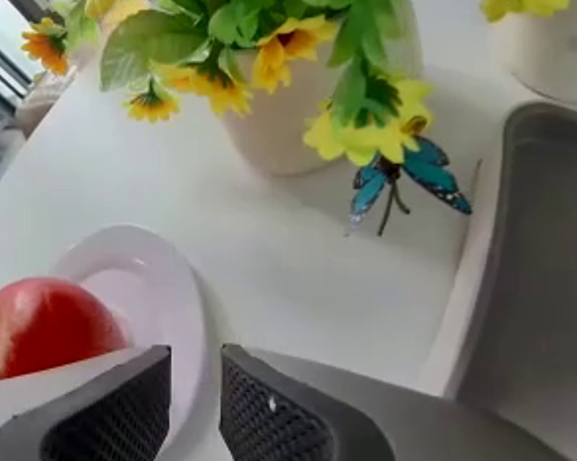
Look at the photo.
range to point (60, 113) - 11.8 in
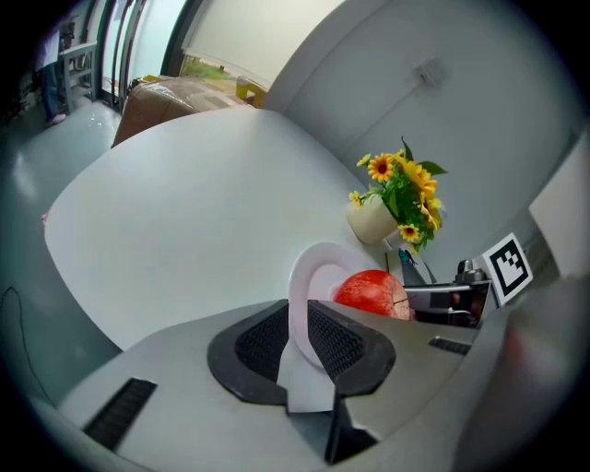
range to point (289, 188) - 8.1 in
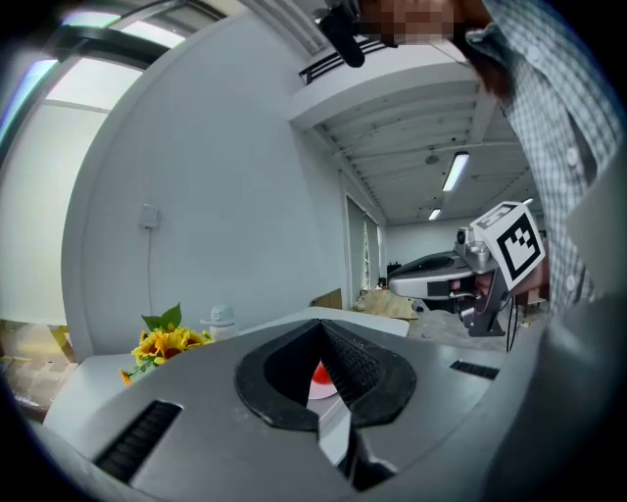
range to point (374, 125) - 54.7 in
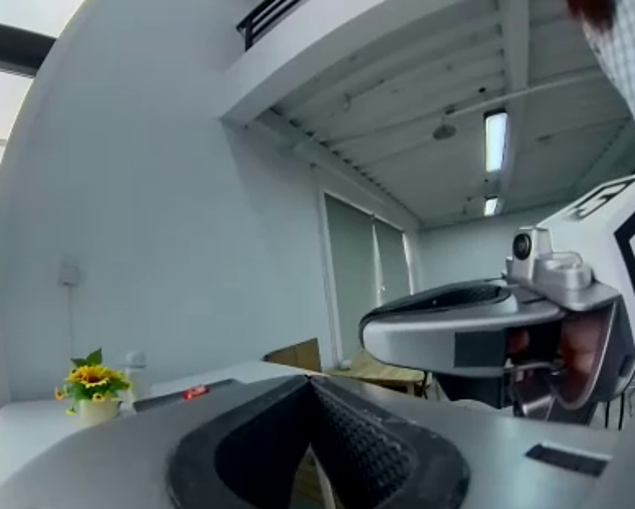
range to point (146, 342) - 37.9 in
